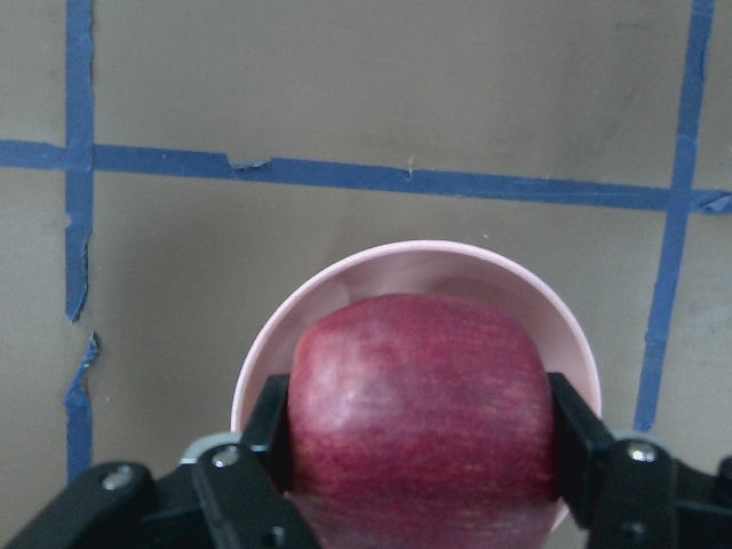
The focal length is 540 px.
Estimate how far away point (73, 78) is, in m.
0.20
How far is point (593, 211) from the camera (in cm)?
22.6
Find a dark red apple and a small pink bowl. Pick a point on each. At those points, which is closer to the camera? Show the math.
Dark red apple: pixel (423, 420), depth ≈ 12.1 cm
Small pink bowl: pixel (443, 268), depth ≈ 20.8 cm
Depths: 12.1 < 20.8
Answer: dark red apple
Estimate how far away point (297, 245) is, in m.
0.21
